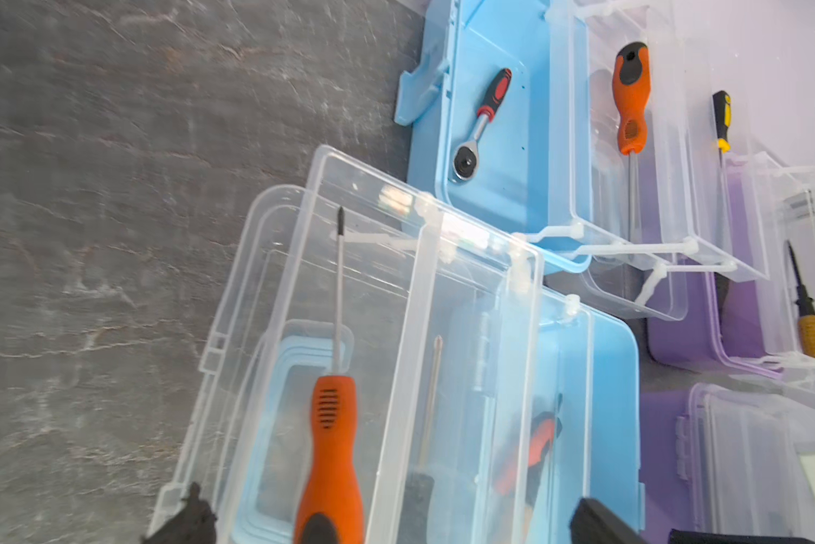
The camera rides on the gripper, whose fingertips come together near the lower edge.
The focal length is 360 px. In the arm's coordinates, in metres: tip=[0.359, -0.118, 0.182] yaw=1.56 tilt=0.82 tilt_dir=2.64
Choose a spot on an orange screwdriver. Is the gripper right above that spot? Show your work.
Orange screwdriver: at (631, 77)
Where the gripper would land: (267, 453)
Error right in the picture ≈ 0.282 m
Error up in the picture ≈ 0.303 m
Picture right, in the arm's axes = (cos(yaw), sin(yaw)) = (cos(1.56), sin(1.56)) = (0.011, 1.000)
Picture up, in the arm's axes = (-sin(yaw), cos(yaw)) = (-1.000, 0.011)
Move = error right × picture right + error up × picture up = 0.282 × (0.011, 1.000) + 0.303 × (-1.000, 0.011) = (-0.300, 0.285) m
Target = tip + move = (0.359, -0.118) + (-0.300, 0.285) = (0.059, 0.167) m
Distance to move = √((-0.300)² + 0.285²) = 0.414 m
Lined up (within 0.02 m)? 0.414 ≥ 0.02, so no
